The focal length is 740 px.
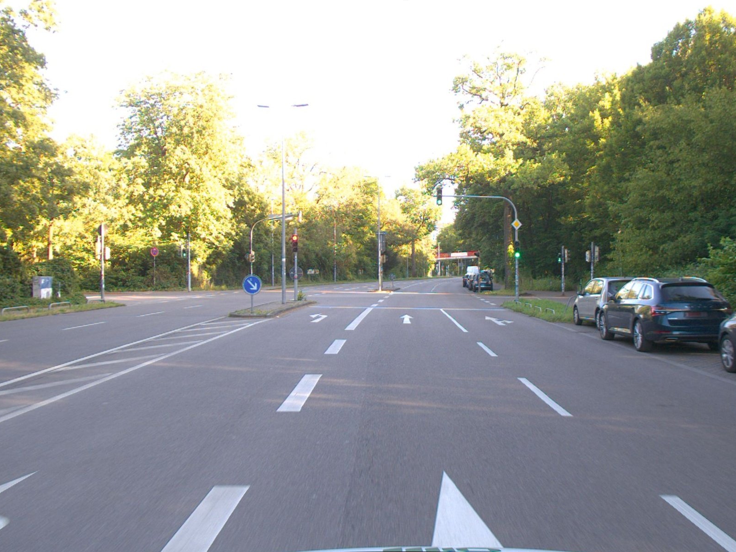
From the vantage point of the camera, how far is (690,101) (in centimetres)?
3058

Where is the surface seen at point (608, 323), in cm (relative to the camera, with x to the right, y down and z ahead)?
(596, 112, 1812)

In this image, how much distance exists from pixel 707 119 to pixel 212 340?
942 inches

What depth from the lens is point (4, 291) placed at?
33.3 m

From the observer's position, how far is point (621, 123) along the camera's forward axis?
4116 centimetres

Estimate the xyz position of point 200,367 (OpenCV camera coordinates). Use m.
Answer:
(-2.74, 1.42, 12.32)

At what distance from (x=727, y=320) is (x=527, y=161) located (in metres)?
44.9

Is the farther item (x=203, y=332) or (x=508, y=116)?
(x=508, y=116)

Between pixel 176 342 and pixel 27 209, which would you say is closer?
pixel 176 342

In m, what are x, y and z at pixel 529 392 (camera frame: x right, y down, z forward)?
(2.15, 1.48, 9.79)

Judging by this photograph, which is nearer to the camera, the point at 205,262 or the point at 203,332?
the point at 203,332

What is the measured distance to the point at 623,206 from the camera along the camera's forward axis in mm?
32458

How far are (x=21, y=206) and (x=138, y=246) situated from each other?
23.0 metres

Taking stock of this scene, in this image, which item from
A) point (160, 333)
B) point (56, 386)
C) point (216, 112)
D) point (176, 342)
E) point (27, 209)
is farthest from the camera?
point (216, 112)

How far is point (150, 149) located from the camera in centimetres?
5476

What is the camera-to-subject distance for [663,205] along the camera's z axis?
3167cm

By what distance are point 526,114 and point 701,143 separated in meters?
28.0

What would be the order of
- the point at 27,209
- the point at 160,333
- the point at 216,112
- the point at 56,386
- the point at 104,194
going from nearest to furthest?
the point at 56,386, the point at 160,333, the point at 27,209, the point at 104,194, the point at 216,112

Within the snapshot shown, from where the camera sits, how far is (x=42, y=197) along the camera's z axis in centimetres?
3211

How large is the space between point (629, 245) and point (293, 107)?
52.2 ft

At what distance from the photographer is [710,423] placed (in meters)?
7.83

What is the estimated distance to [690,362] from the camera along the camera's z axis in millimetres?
13372

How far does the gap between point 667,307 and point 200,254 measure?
45276 mm
